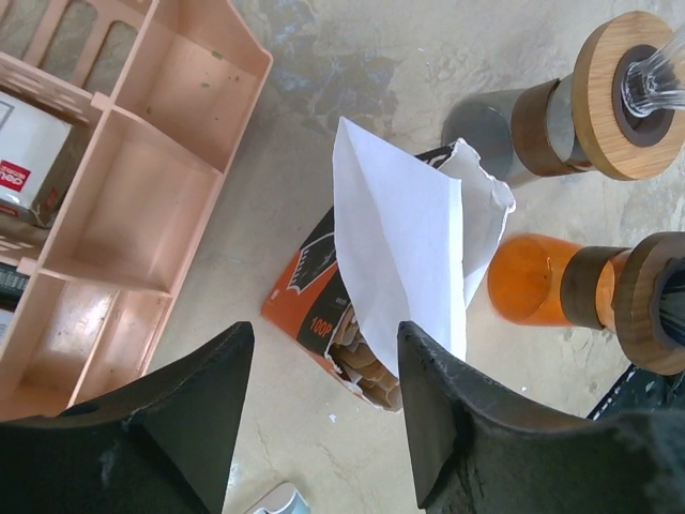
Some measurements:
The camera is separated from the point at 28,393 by 0.23 m.
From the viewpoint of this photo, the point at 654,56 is 0.25 m away.
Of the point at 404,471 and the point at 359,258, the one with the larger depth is the point at 404,471.
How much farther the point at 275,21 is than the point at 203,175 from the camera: 0.05 m.
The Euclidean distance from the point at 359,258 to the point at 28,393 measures 0.21 m.
